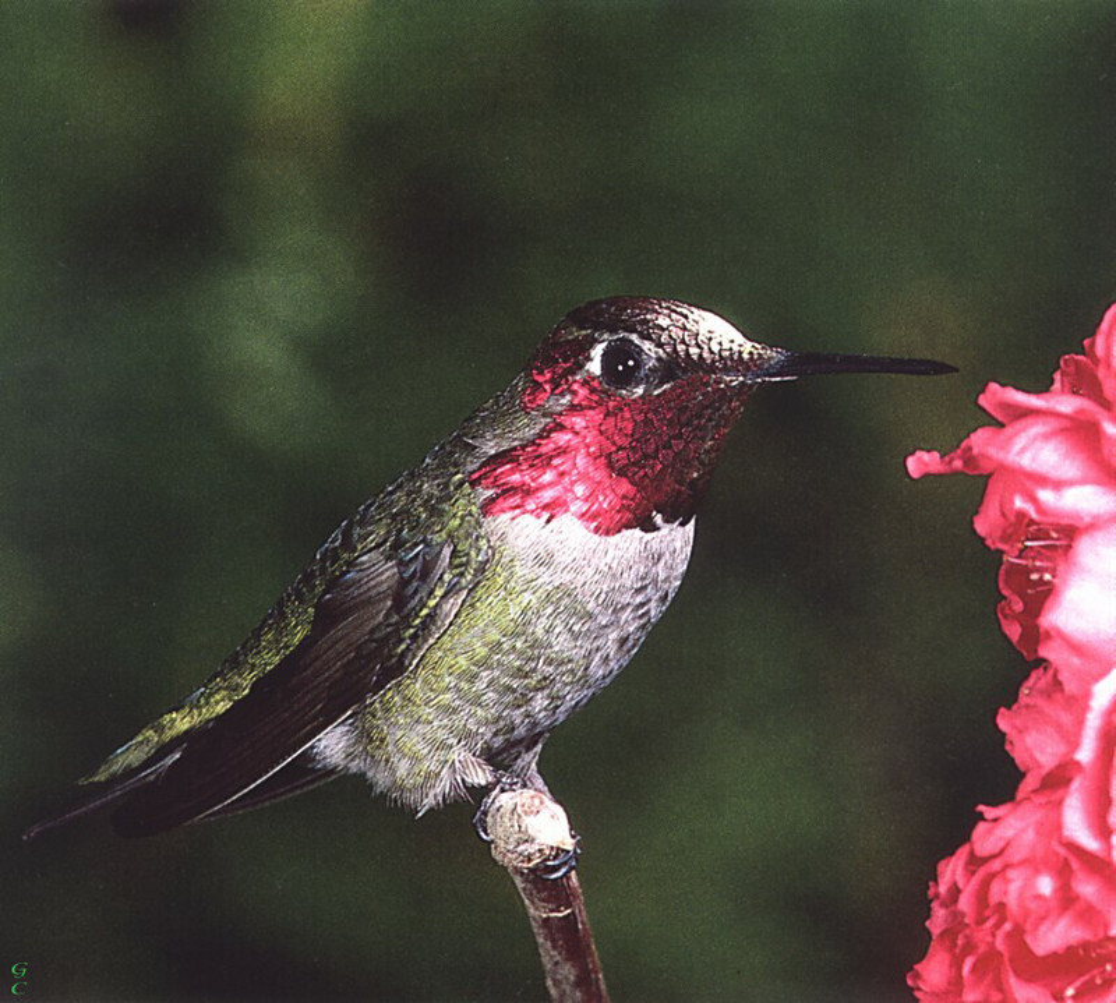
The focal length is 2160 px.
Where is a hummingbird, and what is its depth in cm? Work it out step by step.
Pixel: (472, 583)
Edges: (25, 834), (925, 360)
Apparent size = sqrt((925 - 25)**2 + (834 - 360)**2) = 1017 px
Actual size ~ 9.5 cm
Depth = focal length * actual size / apparent size = 2160 * 9.5 / 1017 = 20.2 cm
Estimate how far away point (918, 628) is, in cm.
22.1
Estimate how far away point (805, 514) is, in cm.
22.1
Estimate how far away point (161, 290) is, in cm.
21.7
